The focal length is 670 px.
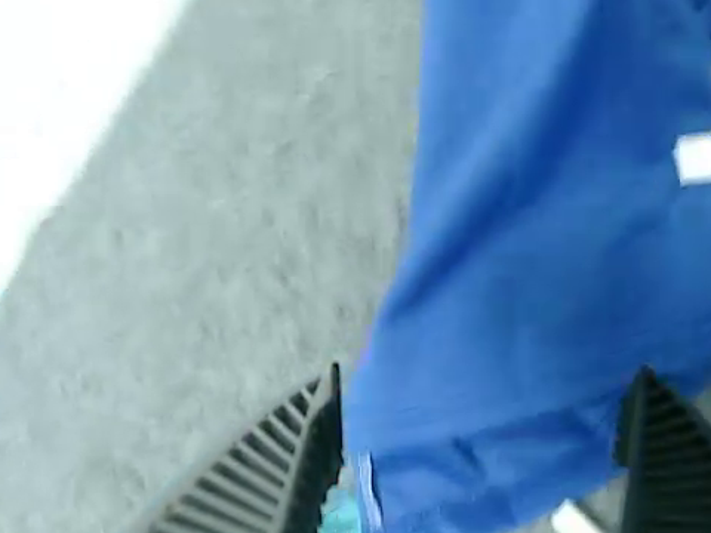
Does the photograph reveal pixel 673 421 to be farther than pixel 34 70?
No

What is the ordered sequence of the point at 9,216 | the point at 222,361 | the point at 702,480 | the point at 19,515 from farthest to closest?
1. the point at 9,216
2. the point at 19,515
3. the point at 222,361
4. the point at 702,480

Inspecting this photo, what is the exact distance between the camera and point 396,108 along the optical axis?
379 mm

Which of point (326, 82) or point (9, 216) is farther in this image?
point (9, 216)

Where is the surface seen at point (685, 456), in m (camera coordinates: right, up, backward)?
(0.048, -0.028, -0.096)

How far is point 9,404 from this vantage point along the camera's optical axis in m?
0.49

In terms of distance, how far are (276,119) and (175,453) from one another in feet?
0.69

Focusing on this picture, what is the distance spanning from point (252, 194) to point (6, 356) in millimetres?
239

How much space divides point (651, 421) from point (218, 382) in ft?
1.04

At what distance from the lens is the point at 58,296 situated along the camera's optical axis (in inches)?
19.53

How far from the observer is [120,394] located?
1.422ft

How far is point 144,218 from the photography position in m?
0.47

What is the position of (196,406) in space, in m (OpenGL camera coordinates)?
(-0.093, -0.082, -0.396)

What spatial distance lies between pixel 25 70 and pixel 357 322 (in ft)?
1.01

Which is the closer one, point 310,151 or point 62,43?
point 310,151

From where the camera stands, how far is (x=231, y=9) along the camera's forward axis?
48.2cm

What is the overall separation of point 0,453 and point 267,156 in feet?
0.93

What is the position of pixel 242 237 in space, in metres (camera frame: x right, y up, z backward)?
(-0.069, 0.018, -0.416)

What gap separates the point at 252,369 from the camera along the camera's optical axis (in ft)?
1.25

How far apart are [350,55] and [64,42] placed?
0.22m

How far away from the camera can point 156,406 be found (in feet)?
1.36

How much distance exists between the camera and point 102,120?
1.738 ft

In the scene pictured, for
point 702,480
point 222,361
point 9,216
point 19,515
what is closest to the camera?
point 702,480
